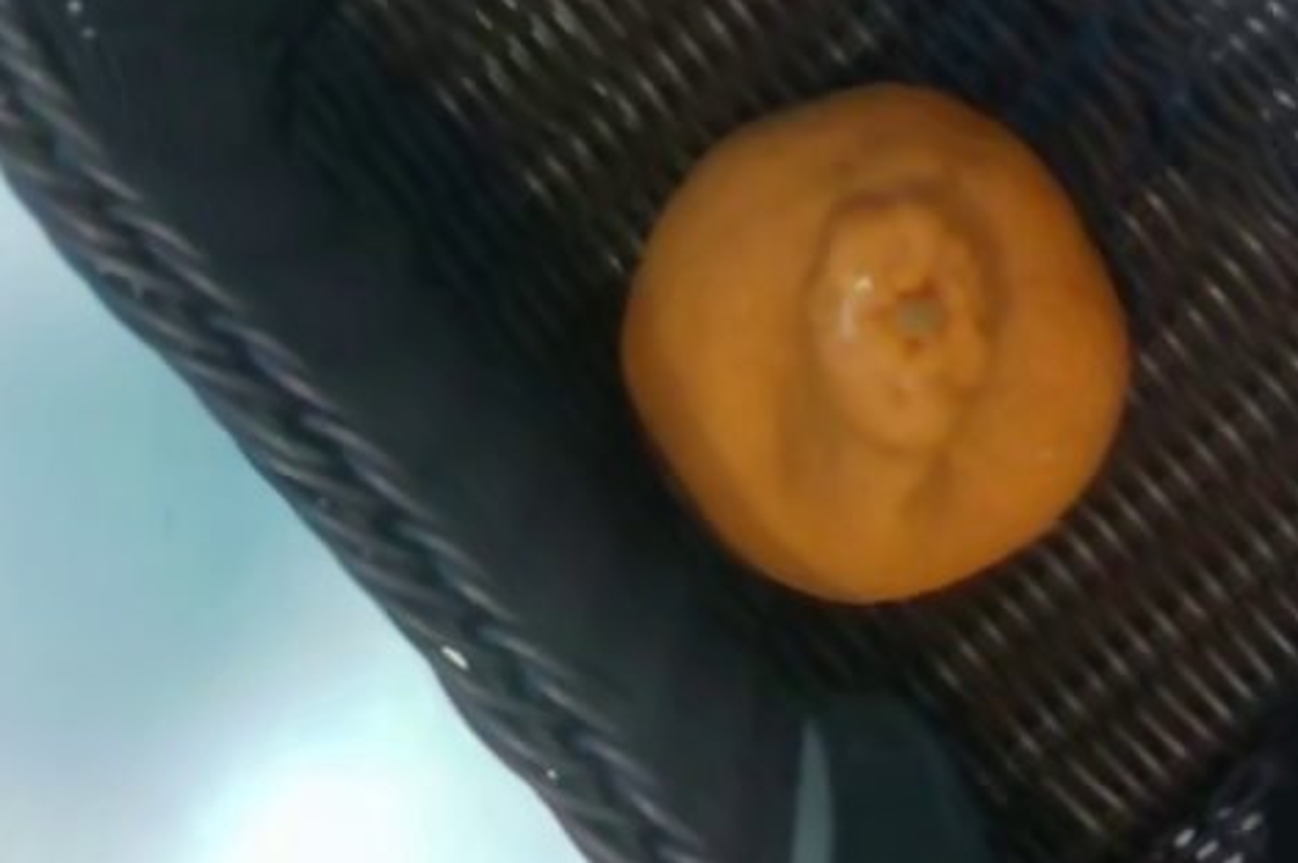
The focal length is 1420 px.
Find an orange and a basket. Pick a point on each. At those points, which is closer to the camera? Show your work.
Orange: at (878, 333), depth: about 25.0 cm
Basket: at (344, 29), depth: about 31.1 cm
Depths: 25.0 < 31.1
Closer to the camera: orange
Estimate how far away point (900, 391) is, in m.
0.25
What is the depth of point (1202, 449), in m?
0.30
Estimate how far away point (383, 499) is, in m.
0.23
